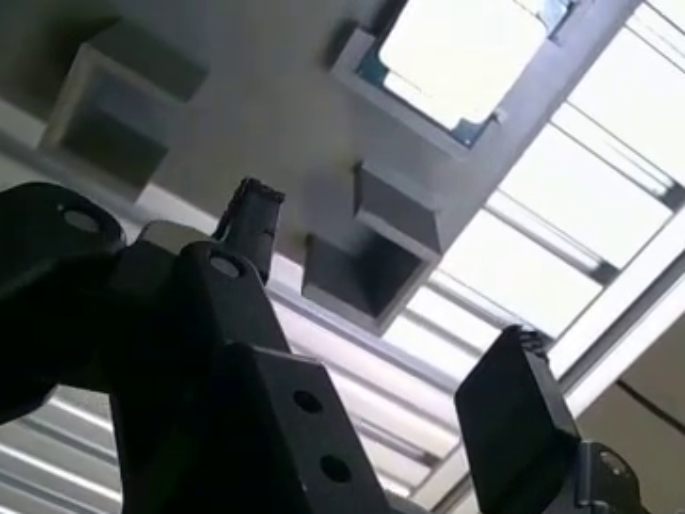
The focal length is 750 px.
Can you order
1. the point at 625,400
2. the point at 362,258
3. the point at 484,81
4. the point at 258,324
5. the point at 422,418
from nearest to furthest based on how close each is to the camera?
the point at 258,324 → the point at 484,81 → the point at 362,258 → the point at 422,418 → the point at 625,400

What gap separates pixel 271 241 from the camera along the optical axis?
0.129 m

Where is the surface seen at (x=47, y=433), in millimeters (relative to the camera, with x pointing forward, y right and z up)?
(336, -134, -81)

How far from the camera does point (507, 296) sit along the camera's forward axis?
0.990 feet

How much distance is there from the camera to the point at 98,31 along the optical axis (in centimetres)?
25.0

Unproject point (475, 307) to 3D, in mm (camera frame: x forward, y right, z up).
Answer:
(305, 55, -21)

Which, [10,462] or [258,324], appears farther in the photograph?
[10,462]

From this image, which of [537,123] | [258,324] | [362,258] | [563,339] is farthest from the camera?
[563,339]

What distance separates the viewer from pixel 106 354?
103mm

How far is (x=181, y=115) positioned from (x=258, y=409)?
0.200 m

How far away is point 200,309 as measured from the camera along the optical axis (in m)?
0.095

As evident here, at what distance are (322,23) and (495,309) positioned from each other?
0.435ft

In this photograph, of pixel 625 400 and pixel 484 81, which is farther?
pixel 625 400

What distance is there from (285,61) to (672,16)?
0.131m

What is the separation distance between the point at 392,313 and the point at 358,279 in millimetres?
26

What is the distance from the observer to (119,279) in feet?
0.336

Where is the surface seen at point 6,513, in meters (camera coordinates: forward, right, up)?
(0.360, -0.166, -0.126)

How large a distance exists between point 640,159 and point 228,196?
6.00 inches

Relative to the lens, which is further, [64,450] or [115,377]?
[64,450]

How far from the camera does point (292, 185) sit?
27.4cm

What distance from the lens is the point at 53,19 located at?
0.249 meters

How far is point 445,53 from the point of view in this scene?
23.7 centimetres

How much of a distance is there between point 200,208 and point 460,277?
0.105 m
